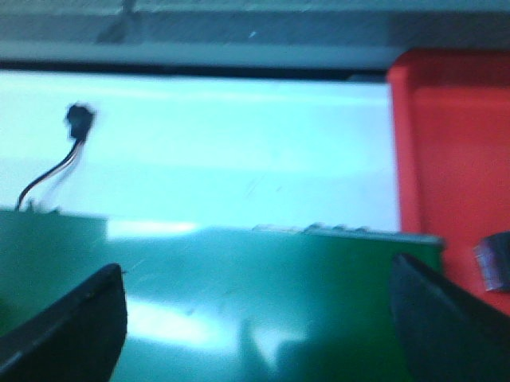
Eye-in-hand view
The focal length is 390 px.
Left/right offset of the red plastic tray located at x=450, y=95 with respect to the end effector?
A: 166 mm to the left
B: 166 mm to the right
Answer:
B: 166 mm to the right
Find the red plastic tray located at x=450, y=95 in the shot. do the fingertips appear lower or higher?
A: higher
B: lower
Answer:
B: lower
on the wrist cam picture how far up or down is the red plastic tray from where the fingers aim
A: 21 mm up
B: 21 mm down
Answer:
A: 21 mm up
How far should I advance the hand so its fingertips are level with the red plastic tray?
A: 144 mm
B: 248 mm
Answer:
B: 248 mm
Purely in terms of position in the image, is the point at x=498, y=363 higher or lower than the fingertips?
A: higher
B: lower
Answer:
B: lower
